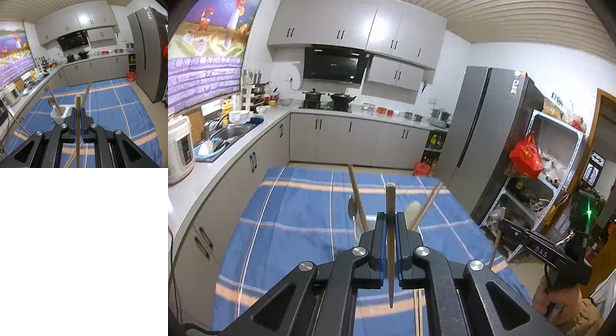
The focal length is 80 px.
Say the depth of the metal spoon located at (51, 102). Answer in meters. about 0.4 m
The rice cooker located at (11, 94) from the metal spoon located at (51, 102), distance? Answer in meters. about 0.9 m
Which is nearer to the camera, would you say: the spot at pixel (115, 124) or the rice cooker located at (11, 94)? the spot at pixel (115, 124)
